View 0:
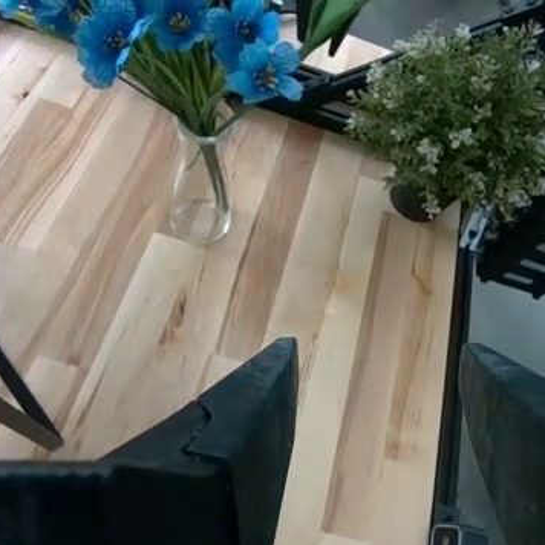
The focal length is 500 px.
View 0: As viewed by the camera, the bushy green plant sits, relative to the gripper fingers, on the right.
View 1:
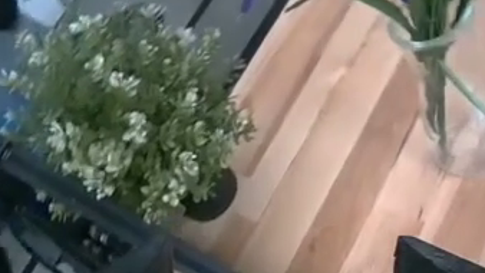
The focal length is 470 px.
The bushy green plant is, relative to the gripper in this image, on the left.
